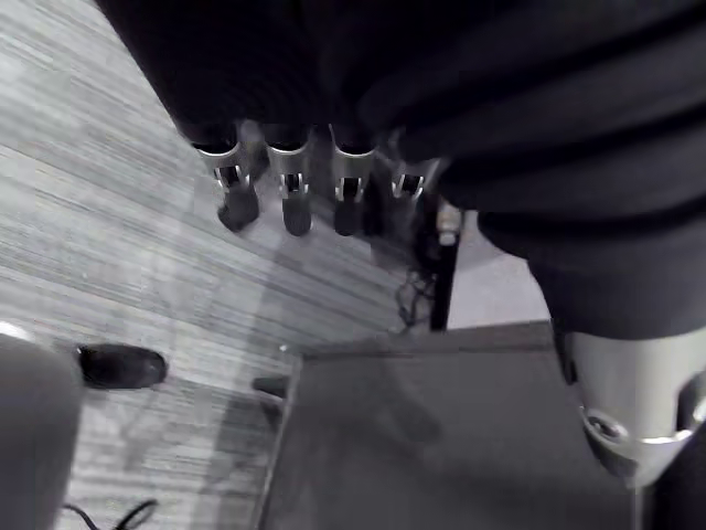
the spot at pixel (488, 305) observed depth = 0.852 meters
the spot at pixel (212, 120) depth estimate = 0.074 meters
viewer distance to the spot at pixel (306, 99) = 0.062 meters
